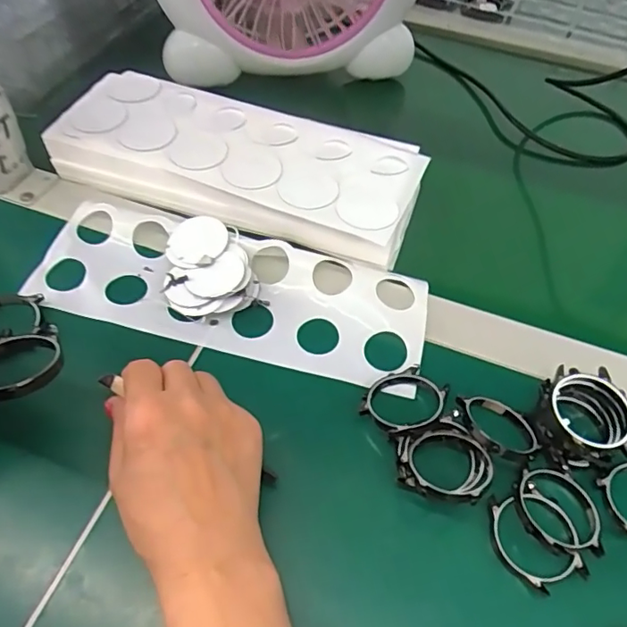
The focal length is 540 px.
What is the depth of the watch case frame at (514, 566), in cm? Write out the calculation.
Edge pixels: (490, 504), (572, 574)
True span ≈ 5.7 cm
Span in the image = √((572 − 490)² + (574 − 504)²) = 108 px
Distance = focal length × true span ÷ span in the image = 540 × 5.7 ÷ 108 = 28.5 cm
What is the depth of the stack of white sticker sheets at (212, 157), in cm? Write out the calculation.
Edge pixels: (56, 120), (412, 214)
True span ≈ 29.2 cm
Span in the image = √((412 − 56)² + (214 − 120)²) = 368 px
Distance = focal length × true span ÷ span in the image = 540 × 29.2 ÷ 368 = 42.8 cm
